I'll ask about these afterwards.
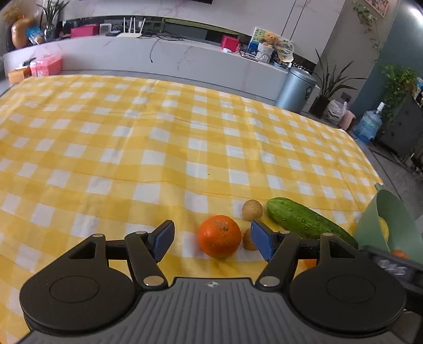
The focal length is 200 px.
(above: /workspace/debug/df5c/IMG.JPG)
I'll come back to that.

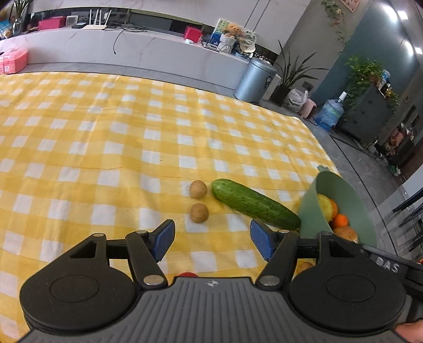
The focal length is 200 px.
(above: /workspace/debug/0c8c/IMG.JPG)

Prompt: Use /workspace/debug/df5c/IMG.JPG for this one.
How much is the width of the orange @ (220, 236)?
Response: Roughly 4.4 centimetres.

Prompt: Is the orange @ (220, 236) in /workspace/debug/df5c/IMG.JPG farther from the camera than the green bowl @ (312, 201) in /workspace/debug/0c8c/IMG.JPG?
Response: No.

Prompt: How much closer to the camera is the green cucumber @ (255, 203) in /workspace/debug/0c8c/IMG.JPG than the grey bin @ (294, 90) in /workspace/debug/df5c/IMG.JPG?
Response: 110.1 centimetres.

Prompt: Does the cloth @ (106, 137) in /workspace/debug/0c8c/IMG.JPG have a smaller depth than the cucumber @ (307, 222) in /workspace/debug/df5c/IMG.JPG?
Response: No.

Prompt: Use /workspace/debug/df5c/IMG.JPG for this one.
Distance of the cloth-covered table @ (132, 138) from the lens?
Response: Roughly 28.0 centimetres.

